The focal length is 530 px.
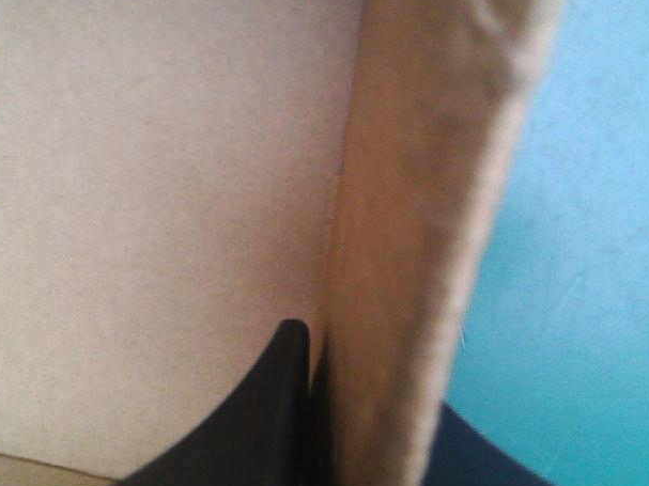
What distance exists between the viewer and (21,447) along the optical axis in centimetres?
18.3

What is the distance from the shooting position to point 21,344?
0.561ft

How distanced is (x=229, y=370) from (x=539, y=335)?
0.303 feet

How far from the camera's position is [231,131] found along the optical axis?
0.144m

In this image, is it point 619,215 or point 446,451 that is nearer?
point 446,451

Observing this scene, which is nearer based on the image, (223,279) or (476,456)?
(476,456)

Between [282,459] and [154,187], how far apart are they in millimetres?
102

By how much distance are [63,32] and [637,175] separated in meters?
0.156

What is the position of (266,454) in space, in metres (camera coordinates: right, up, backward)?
(-0.007, -0.027, -0.070)

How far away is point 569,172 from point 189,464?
0.117 meters

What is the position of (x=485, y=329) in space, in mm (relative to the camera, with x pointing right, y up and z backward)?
(47, -25, -154)

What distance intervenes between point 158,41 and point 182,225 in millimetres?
51

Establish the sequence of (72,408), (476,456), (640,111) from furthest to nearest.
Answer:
(72,408)
(640,111)
(476,456)

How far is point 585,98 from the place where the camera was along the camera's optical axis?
0.435 ft

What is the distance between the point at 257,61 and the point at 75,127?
0.181 feet

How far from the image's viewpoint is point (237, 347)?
0.163 m

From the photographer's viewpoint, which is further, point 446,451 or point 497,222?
point 497,222

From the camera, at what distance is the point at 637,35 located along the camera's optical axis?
0.417 feet

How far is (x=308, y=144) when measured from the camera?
143mm

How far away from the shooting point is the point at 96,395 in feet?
0.571

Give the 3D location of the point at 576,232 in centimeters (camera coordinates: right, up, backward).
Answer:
(6.8, 0.3, -14.3)

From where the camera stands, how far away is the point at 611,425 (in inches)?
6.24

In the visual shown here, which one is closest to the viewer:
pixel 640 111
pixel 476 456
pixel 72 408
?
pixel 476 456
